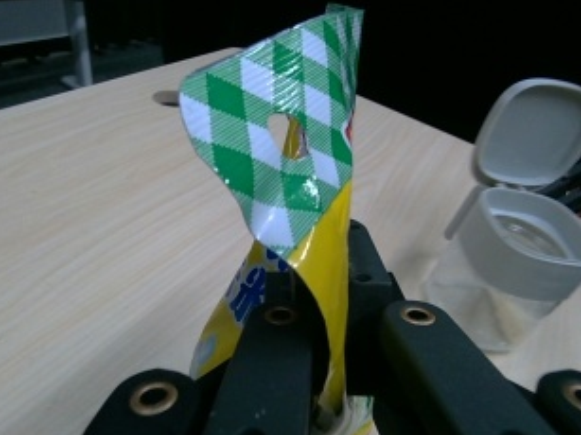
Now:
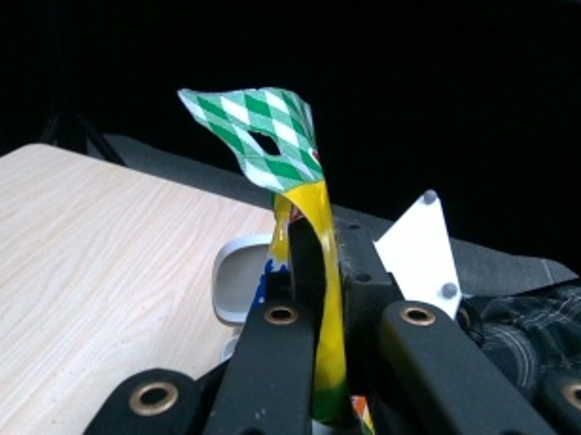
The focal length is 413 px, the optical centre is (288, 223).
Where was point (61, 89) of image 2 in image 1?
[231, 31]
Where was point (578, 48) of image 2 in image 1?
out of view
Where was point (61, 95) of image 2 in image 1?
[230, 36]
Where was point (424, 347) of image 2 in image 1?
on the gripper
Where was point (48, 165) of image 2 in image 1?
hidden
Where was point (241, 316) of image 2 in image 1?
[498, 173]
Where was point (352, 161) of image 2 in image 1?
hidden
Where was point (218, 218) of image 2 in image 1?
[409, 134]
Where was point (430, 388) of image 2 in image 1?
on the gripper
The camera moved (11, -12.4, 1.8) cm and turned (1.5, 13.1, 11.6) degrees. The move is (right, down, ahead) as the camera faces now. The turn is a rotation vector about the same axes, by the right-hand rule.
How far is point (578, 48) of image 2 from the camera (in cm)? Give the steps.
In image 1: out of view, so can't triangulate
Depth ~ 105.6 cm
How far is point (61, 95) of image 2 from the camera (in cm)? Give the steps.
In image 1: (230, 36)
Lens distortion: small
Without the rotation = (230, 36) rotated by (-1.5, -13.1, -11.6) degrees = (92, 62)
Shift in y = 62 - 95 = -33 px
Pixels from centre = 62 - 223 = -161 px
Depth = (focal length * move down - pixels from centre * move ahead) / shift = (413 * (-12.4) - (-161) * 1.8) / (-33) = (-5121.2 - (-289.8)) / (-33) = -4831.4 / (-33) = 146.4 cm
